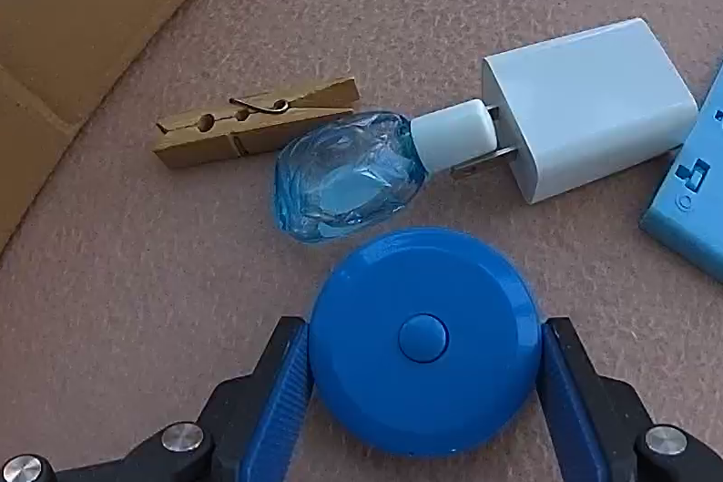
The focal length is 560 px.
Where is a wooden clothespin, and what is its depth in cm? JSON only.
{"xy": [245, 126], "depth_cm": 14.4}
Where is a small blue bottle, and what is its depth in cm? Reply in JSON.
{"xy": [346, 175], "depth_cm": 12.8}
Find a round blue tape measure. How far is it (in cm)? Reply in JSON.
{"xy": [427, 327], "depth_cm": 11.0}
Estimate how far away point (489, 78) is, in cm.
13.5
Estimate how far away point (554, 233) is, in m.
0.138
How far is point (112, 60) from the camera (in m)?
0.157
